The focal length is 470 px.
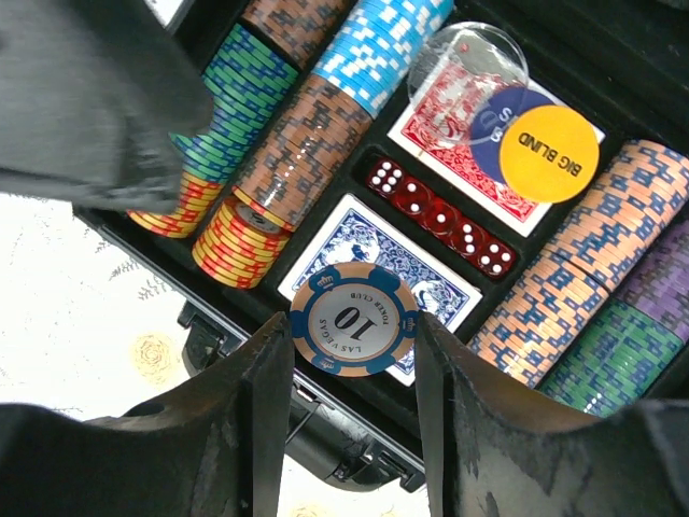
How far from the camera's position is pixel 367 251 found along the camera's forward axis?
0.813 ft

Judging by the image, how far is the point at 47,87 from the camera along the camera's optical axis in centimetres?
7.4

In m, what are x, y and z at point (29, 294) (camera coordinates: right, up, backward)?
(-0.200, -0.023, -0.299)

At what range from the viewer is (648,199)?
0.212 m

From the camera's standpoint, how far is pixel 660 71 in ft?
0.633

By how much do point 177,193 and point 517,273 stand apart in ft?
0.650

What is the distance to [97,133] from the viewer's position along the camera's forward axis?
7.9 cm

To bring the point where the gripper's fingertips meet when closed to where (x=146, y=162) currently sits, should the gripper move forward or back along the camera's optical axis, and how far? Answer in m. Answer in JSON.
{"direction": "back", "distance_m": 0.065}

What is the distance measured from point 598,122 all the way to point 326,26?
0.145 m

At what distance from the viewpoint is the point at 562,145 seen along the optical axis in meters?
0.225

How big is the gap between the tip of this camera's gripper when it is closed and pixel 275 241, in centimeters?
10.3

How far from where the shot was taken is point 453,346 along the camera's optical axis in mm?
109

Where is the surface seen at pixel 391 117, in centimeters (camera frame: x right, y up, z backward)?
(2.4, 7.3, -24.2)

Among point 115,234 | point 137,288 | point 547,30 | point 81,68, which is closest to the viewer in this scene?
point 81,68

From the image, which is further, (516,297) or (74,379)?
(74,379)

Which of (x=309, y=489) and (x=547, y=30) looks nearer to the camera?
(x=547, y=30)

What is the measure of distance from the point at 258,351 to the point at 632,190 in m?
0.196

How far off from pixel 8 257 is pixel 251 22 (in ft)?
0.709

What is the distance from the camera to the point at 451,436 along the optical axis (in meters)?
0.075

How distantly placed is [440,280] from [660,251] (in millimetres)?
110

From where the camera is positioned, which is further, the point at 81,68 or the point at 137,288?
the point at 137,288

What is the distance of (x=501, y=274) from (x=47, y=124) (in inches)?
8.47

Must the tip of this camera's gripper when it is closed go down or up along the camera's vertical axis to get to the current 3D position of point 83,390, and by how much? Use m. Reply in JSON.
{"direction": "down", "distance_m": 0.065}

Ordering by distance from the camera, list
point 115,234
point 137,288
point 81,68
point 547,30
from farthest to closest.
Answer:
point 137,288
point 115,234
point 547,30
point 81,68

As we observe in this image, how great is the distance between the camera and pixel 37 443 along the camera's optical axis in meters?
0.033

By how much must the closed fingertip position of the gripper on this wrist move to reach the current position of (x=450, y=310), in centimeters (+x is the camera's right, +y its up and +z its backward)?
(5.3, -0.8, -9.8)

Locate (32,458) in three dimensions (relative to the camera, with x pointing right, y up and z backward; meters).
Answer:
(-0.022, -0.014, -0.033)
